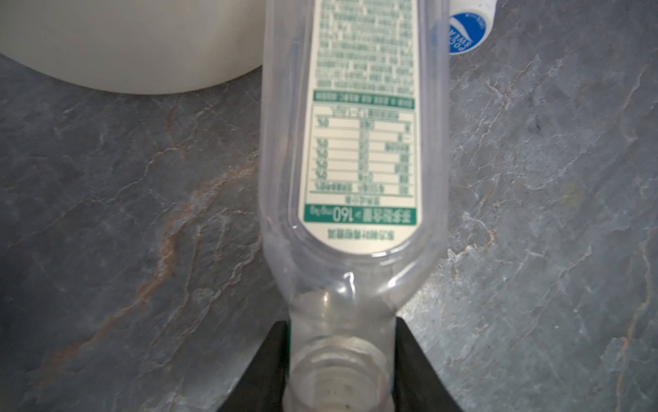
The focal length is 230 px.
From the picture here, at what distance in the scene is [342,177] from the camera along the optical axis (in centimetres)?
6.0

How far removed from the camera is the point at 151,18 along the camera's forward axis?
79mm

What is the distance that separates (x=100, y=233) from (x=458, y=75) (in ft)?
0.74

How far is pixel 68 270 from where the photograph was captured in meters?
0.11

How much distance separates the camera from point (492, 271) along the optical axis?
0.15m

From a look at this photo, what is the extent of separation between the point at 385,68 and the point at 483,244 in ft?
0.44

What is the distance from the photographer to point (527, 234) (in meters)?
0.16

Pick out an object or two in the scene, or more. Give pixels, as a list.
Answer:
- clear bottle (359,149)

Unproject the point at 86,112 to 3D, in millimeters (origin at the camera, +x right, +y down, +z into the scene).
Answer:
(-125, -43, 117)

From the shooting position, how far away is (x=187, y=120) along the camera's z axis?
0.12m

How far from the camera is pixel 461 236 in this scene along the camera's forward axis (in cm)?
14.8

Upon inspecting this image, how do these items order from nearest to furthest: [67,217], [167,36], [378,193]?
[378,193] → [167,36] → [67,217]

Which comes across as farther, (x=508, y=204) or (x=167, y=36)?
(x=508, y=204)

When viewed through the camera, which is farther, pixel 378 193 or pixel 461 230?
pixel 461 230

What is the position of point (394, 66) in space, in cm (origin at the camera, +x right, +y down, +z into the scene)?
(1.7, -3.6, 6.5)

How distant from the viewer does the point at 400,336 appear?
8.1 cm

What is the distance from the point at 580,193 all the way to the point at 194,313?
0.26 metres

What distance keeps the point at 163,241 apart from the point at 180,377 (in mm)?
64
